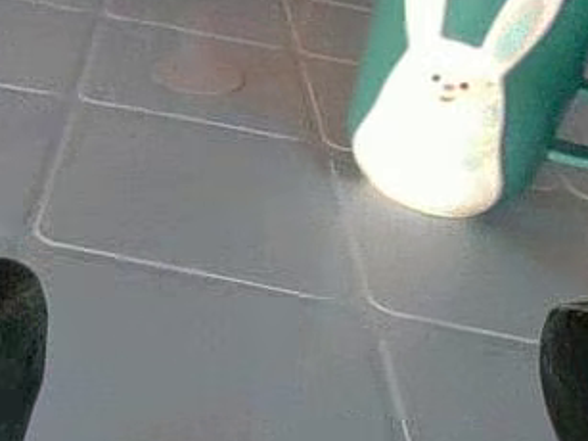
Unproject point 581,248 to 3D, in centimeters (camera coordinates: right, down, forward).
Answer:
(11.0, 1.1, 30.5)

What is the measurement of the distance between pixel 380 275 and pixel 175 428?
0.101 meters

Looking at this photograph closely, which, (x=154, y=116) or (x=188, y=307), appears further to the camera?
(x=154, y=116)

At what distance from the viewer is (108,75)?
0.355 meters

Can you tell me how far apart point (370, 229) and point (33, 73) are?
0.557 ft

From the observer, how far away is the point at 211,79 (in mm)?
373

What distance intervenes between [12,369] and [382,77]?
224mm

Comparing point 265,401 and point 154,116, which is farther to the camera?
point 154,116

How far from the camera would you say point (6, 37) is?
0.373 meters

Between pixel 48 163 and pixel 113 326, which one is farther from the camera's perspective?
pixel 48 163

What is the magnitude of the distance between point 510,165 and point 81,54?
8.16 inches

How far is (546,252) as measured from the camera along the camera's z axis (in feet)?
0.974

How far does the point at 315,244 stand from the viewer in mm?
270

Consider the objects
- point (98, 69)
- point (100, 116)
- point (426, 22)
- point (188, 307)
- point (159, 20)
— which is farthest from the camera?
point (159, 20)

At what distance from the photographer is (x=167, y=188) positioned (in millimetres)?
282

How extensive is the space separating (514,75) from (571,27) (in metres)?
0.023

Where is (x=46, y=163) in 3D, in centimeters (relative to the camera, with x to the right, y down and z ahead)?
(-9.1, -2.1, 28.0)

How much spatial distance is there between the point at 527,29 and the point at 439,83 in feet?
0.107

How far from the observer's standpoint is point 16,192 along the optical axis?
26.0 cm

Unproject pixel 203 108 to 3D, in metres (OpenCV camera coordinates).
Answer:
(-0.040, -0.050, 0.344)

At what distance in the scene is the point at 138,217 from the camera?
0.262 meters

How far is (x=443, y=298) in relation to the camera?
0.845 feet

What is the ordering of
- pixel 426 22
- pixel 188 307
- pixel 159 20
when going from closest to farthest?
pixel 188 307
pixel 426 22
pixel 159 20
